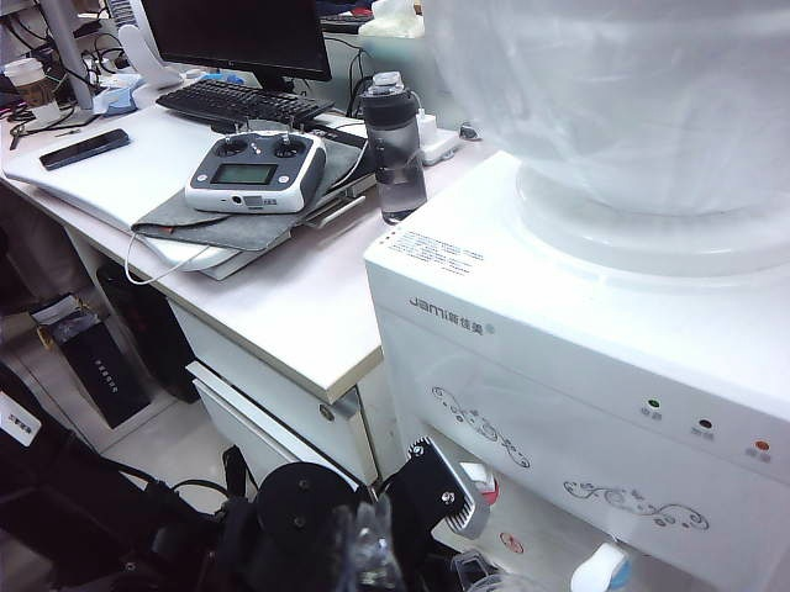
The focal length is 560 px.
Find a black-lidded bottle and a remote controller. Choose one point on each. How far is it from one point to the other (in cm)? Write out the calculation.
Black-lidded bottle: at (395, 148), depth ≈ 75.5 cm
Remote controller: at (253, 170), depth ≈ 76.4 cm
Difference across the image ≈ 19.5 cm
Depth difference = 76.4 - 75.5 = 0.9 cm
Distance = sqrt(difference across the image^2 + depth difference^2) = sqrt(19.5^2 + 0.9^2) = 19.5 cm
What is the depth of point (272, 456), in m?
0.849
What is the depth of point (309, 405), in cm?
67.2
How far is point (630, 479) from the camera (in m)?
0.319
